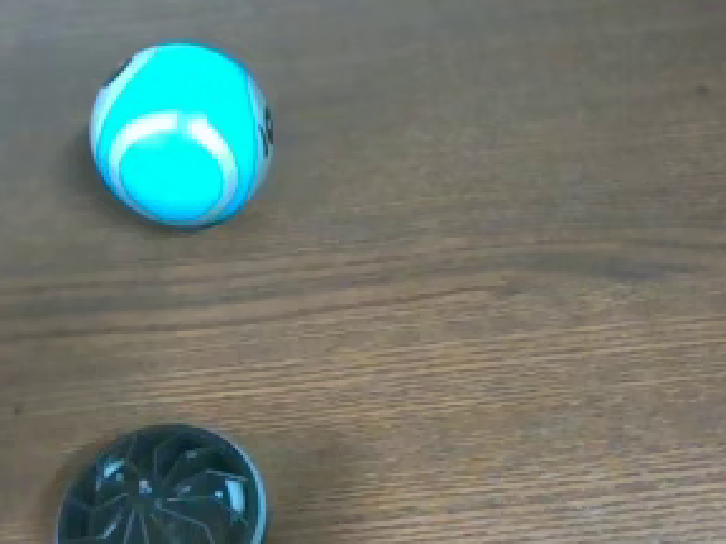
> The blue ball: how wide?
57 mm
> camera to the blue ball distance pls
252 mm
